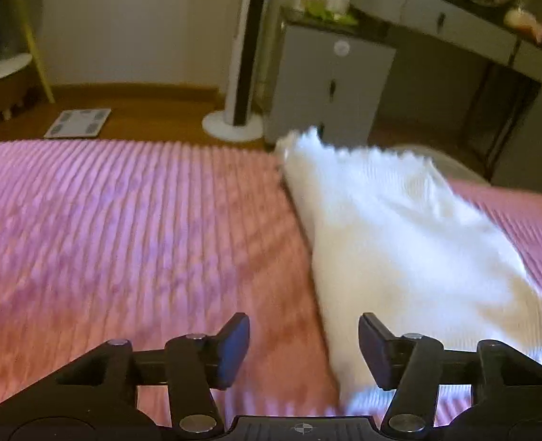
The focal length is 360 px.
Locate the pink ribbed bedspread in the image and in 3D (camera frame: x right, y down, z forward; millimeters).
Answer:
(110, 244), at (-134, 19, 274)

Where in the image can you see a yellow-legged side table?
[4,70]

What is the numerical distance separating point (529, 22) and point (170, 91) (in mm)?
1728

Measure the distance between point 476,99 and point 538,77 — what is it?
0.480m

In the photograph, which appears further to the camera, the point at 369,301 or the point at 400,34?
the point at 400,34

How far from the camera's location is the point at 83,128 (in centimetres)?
132.8

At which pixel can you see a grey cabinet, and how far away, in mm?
(334,87), 1169 mm

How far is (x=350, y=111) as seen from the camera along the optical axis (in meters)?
1.232

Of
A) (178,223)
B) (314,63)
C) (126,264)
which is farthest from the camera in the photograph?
(314,63)

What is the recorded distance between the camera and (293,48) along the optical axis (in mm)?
1073

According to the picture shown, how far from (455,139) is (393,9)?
38.90 inches

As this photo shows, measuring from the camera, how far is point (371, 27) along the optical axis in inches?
44.73

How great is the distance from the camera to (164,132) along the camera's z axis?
4.546 feet

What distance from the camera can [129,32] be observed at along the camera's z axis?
1.387 meters

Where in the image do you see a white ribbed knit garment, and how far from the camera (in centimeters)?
(401, 248), 26.7 centimeters

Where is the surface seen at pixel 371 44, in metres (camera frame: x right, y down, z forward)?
(0.328, -0.598, 1.058)

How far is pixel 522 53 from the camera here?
102.2cm

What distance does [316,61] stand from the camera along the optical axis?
110.1cm

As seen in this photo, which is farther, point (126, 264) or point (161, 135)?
point (161, 135)

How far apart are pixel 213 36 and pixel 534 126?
147.9cm

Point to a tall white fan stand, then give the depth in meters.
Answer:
(249, 39), 1.198 meters

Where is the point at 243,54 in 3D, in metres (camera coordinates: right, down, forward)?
(-0.114, -0.625, 1.231)
